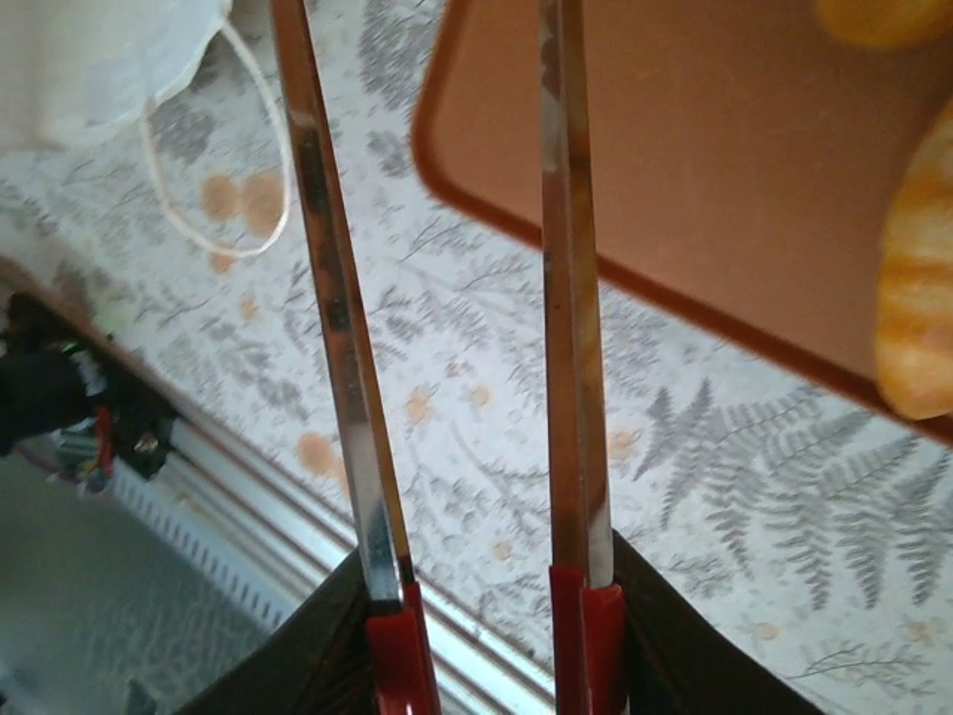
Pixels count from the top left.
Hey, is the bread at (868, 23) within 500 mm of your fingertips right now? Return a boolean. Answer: true
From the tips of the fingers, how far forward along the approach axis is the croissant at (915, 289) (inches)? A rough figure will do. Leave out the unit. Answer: 4
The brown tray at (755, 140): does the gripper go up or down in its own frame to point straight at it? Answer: up
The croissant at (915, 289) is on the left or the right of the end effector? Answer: right
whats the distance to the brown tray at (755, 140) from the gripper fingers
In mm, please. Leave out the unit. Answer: 207
